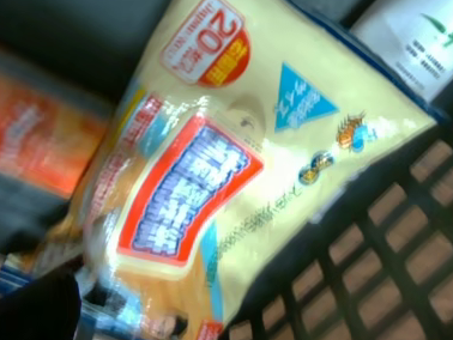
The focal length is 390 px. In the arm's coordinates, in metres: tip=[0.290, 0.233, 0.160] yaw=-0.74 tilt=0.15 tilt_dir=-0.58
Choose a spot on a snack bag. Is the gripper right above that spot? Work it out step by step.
Snack bag: pixel (263, 114)
Where the gripper would land: (242, 136)
Error right in the picture ≈ 0.010 m
Error up in the picture ≈ 0.011 m
Picture right, in the arm's axes = (cos(yaw), sin(yaw)) = (cos(-0.74), sin(-0.74)) = (0.738, -0.674)
Picture up, in the arm's axes = (-sin(yaw), cos(yaw)) = (0.674, 0.738)
Move = error right × picture right + error up × picture up = 0.010 × (0.738, -0.674) + 0.011 × (0.674, 0.738) = (0.015, 0.001) m
Target = tip + move = (0.290, 0.233) + (0.015, 0.001) = (0.305, 0.234) m
Length of the move = √(0.015² + 0.001²) = 0.015 m
Lined up (within 0.02 m)? 0.015 < 0.02, so yes
